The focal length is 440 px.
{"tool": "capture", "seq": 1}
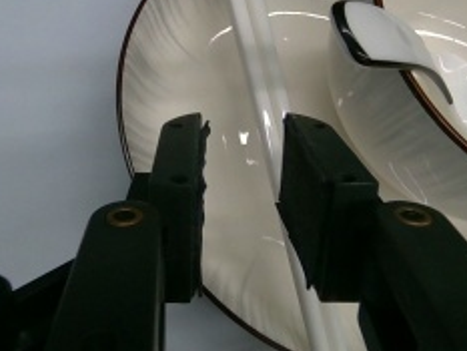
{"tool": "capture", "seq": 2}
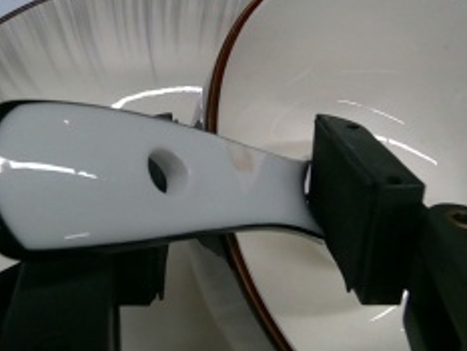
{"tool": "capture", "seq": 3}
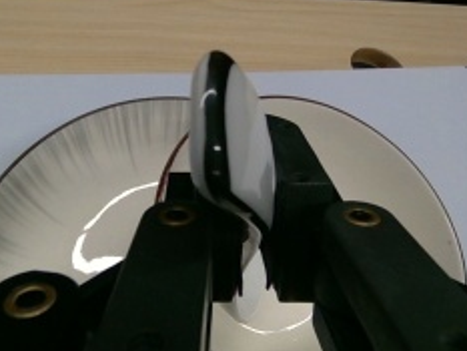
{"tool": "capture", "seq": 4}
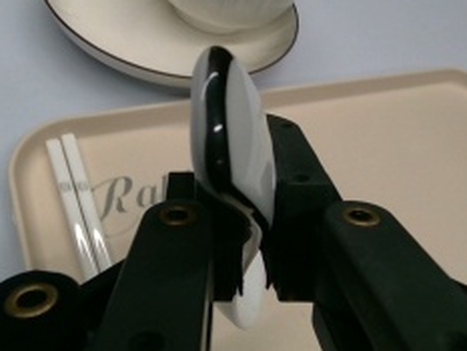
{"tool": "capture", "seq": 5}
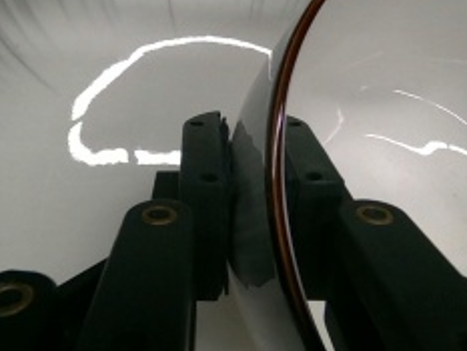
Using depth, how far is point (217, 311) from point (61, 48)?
Looks like 8.6 centimetres.
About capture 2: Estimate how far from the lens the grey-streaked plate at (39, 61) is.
Approximately 12.8 centimetres.
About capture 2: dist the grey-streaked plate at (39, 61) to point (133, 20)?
That's roughly 3.4 centimetres.
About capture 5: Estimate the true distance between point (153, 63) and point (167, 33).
1.1 centimetres
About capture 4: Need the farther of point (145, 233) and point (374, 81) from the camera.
Point (374, 81), by depth.
